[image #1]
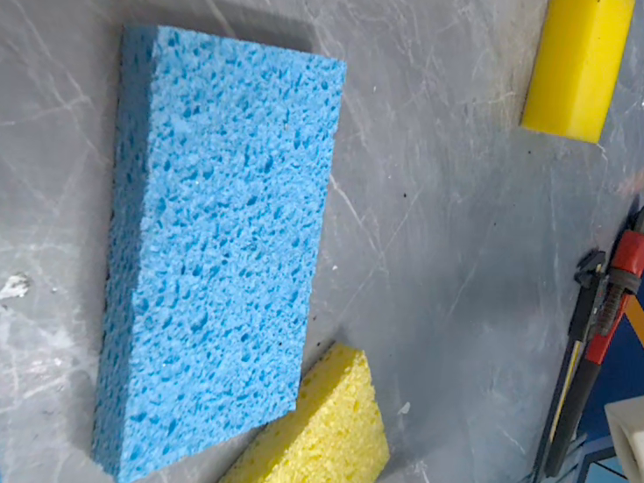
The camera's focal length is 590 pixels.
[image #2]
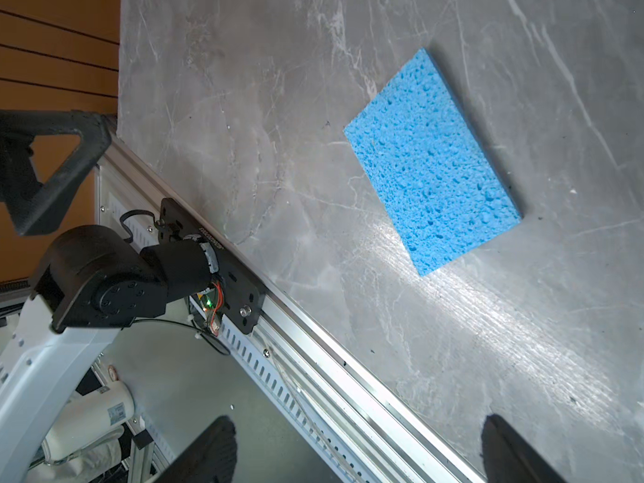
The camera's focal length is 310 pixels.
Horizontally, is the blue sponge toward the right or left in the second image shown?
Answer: right
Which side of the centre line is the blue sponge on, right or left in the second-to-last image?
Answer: left
